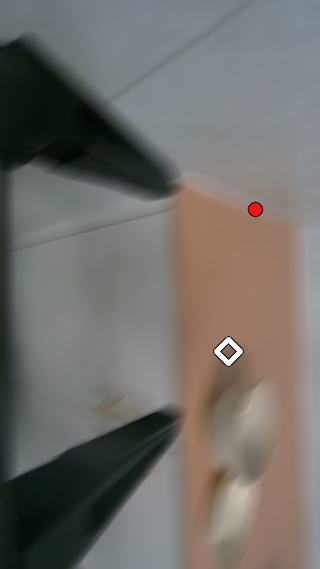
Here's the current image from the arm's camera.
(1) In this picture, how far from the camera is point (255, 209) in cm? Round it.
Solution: 58
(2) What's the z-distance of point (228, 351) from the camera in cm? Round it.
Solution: 51
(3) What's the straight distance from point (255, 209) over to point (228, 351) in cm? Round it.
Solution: 29
